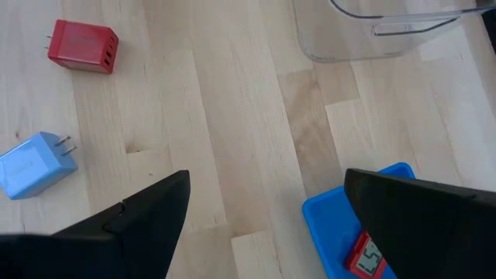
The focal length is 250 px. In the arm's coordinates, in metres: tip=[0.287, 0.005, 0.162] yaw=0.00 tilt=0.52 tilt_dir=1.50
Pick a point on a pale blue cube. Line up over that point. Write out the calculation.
Pale blue cube: at (35, 164)
Spot straight below the gripper: (250, 180)
Offset right in the image ≈ -0.215 m
Offset up in the image ≈ 0.015 m
Image right, in the arm's axes = (cos(yaw), sin(yaw)) = (cos(0.00), sin(0.00)) = (1.000, 0.000)
Image up, in the arm's axes = (-sin(yaw), cos(yaw)) = (0.000, 1.000)
Move = offset right * image right + offset up * image up = -0.215 * (1.000, 0.000) + 0.015 * (0.000, 1.000) = (-0.215, 0.015) m
Target = tip + move = (0.287, 0.005) + (-0.215, 0.015) = (0.072, 0.020) m
Distance to move = sqrt((-0.215)^2 + 0.015^2) = 0.216 m
Lined up before moving (within 0.02 m)? 0.216 >= 0.02, so no
